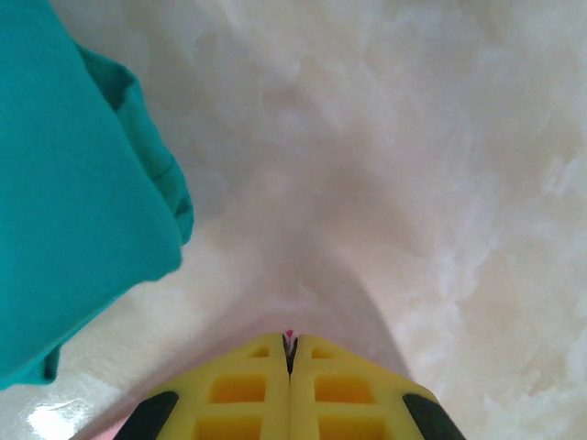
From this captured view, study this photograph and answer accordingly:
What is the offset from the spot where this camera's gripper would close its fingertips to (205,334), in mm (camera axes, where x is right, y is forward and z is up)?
(-28, 25, -2)

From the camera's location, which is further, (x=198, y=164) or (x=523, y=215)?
(x=523, y=215)

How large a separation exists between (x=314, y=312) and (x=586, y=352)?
0.130 metres

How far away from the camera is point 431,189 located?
0.130 meters

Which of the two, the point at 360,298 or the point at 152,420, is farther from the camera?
the point at 360,298

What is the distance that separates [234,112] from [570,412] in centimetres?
19.3

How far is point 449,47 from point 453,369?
0.122 metres

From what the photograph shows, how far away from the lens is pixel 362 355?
0.435ft

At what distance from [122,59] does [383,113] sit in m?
0.083

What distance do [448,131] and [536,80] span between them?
0.041 m

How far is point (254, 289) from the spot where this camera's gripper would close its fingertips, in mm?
31

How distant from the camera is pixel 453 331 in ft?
0.460

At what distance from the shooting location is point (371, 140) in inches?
4.81

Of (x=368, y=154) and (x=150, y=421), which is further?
(x=368, y=154)

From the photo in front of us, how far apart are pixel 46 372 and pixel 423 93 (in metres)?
0.138

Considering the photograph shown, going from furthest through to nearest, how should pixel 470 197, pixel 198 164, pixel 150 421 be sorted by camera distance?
1. pixel 470 197
2. pixel 198 164
3. pixel 150 421

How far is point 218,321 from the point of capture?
4.68 inches

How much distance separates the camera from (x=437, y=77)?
0.124 metres

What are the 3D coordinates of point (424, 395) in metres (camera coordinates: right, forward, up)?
(0.024, 0.064, -0.031)

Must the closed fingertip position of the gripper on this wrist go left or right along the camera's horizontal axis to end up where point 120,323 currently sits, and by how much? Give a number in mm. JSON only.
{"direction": "left", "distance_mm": 53}

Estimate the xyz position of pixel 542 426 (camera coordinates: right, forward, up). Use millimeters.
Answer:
(113, 158, -90)

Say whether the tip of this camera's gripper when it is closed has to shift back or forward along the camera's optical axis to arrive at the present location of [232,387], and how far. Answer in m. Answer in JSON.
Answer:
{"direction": "back", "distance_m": 0.021}

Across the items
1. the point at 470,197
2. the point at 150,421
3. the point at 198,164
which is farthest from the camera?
the point at 470,197

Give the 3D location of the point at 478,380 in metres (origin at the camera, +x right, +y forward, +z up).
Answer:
(0.078, 0.147, -0.065)

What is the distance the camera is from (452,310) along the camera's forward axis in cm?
13.9

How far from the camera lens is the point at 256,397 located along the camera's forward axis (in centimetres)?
7.3

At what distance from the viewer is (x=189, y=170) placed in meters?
0.110
